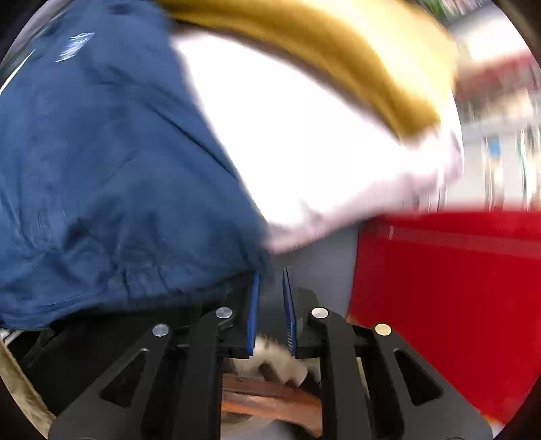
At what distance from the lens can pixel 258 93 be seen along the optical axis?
20.3 centimetres

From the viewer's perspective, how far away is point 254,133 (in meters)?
0.20

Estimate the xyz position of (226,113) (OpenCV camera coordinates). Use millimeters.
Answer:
(-47, -113, 198)

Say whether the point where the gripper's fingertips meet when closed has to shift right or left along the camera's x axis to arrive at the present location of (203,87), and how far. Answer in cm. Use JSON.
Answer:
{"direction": "left", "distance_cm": 7.7}

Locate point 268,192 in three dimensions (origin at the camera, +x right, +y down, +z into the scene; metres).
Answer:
(-0.002, -0.029, 0.216)

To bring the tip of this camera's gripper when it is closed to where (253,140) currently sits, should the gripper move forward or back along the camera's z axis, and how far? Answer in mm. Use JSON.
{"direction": "forward", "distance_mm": 77}

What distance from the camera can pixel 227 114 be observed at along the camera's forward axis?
198 millimetres

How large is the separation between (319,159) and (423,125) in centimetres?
17.6

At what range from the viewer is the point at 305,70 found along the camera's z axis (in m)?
0.21

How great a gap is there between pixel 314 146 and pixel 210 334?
21.1 centimetres

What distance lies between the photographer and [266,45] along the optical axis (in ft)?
0.65

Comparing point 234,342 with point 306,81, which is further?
point 306,81

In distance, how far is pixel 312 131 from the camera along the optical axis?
218 millimetres

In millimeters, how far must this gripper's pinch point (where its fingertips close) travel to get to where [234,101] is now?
184

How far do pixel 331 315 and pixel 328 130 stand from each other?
0.21m

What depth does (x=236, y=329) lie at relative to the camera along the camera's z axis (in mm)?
77

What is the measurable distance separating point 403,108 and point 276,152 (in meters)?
0.18

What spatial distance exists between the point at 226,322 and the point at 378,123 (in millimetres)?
285

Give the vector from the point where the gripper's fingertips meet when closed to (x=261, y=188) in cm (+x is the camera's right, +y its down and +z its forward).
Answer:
(-1.1, -6.9, 8.5)

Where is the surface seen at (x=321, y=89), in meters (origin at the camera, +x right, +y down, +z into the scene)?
(0.063, -0.162, 0.216)

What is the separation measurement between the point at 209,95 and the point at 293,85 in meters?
0.10

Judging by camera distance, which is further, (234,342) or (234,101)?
(234,101)

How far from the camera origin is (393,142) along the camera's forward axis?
0.785 ft

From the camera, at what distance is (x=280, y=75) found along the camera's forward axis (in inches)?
8.13
